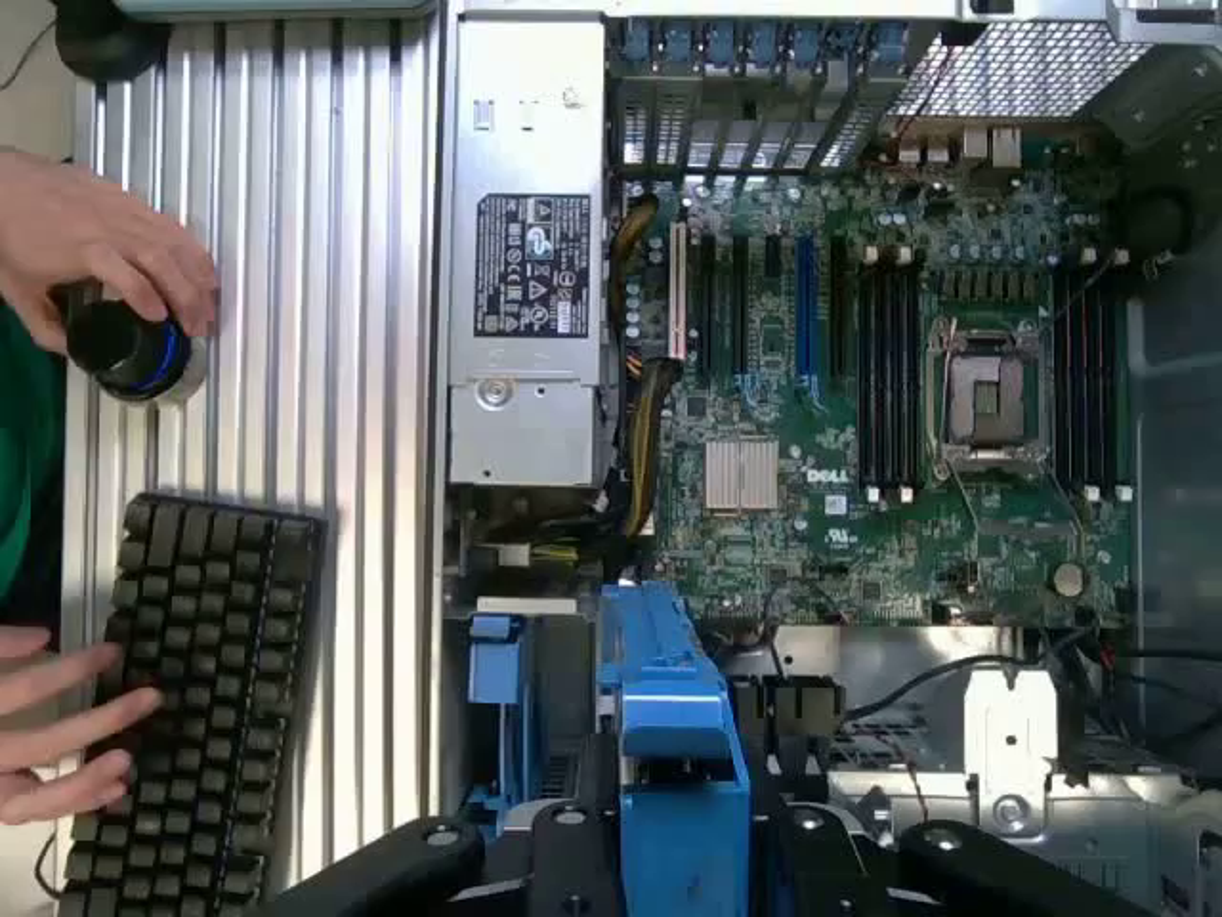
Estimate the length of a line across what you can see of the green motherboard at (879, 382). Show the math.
True span: about 28.5 cm
Endpoints: (874, 168), (885, 623)
Span in the image = sqrt((885 - 874)^2 + (623 - 168)^2) = 455 px
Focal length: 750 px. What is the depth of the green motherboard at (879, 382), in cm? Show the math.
Distance from the camera = focal length * true span / span in the image = 750 * 28.5 / 455 = 47.0 cm
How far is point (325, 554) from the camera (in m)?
0.492
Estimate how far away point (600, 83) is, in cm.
33.2
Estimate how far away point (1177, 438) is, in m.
0.432
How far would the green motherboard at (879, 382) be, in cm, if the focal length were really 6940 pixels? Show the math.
Distance from the camera = focal length * true span / span in the image = 6940 * 28.5 / 455 = 434.7 cm
